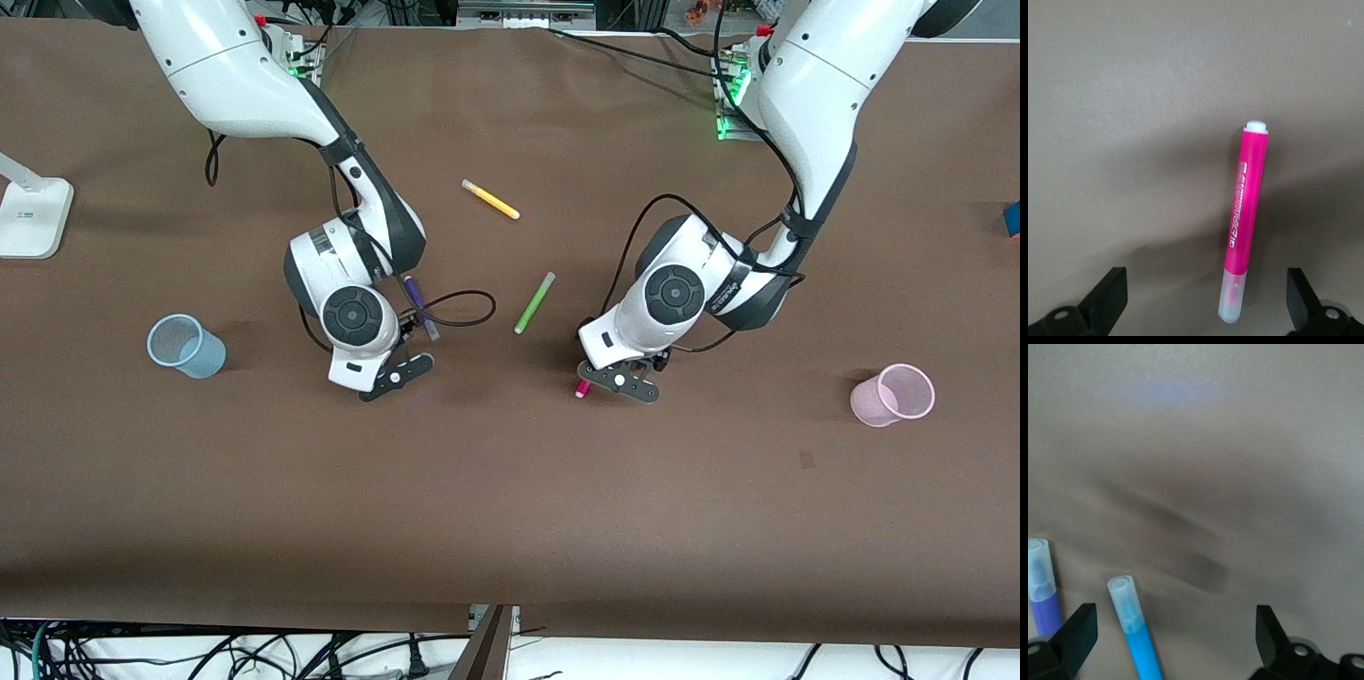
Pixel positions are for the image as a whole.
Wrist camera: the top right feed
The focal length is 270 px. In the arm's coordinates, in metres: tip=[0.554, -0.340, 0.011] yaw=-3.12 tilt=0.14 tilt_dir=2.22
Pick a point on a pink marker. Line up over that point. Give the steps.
Pink marker: at (1244, 224)
Going straight down, the gripper lands at: (1206, 257)
Error right in the image ≈ 0.023 m
Error up in the image ≈ 0.031 m
Image right, in the arm's axes = (cos(yaw), sin(yaw)) = (cos(-3.12), sin(-3.12)) = (-1.000, -0.022)
Image up, in the arm's axes = (-sin(yaw), cos(yaw)) = (0.022, -1.000)
Move = error right × image right + error up × image up = 0.023 × (-1.000, -0.022) + 0.031 × (0.022, -1.000) = (-0.022, -0.032) m
Target = tip + move = (0.554, -0.340) + (-0.022, -0.032) = (0.532, -0.372) m
Length of the move = √((-0.022)² + (-0.032)²) = 0.039 m
Lined up before moving (within 0.02 m)? 0.039 ≥ 0.02, so no
